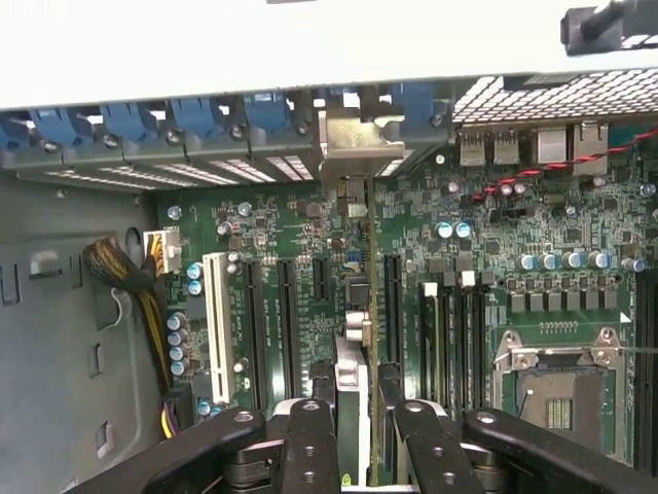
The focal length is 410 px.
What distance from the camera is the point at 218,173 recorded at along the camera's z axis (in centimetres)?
17.1

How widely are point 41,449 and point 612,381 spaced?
0.942ft

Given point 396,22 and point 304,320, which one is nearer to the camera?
point 396,22

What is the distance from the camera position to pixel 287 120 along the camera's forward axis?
115 millimetres

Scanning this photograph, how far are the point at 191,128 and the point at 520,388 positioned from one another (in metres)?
0.225

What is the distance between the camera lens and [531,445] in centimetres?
8.9

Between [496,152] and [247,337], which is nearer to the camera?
[496,152]

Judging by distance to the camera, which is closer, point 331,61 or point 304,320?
point 331,61

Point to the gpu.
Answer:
[357, 309]

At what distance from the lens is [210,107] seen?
0.111 m

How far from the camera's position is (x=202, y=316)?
0.774ft

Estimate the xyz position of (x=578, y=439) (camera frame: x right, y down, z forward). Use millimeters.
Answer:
(148, 111, 236)

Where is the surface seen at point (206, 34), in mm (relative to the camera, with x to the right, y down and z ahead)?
(-25, -45, 83)

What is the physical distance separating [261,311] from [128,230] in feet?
0.283

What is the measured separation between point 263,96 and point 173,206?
5.81 inches

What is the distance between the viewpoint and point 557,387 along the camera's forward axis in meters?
0.234

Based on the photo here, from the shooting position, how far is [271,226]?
0.236 meters

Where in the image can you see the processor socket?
(555, 381)

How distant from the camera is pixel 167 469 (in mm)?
79
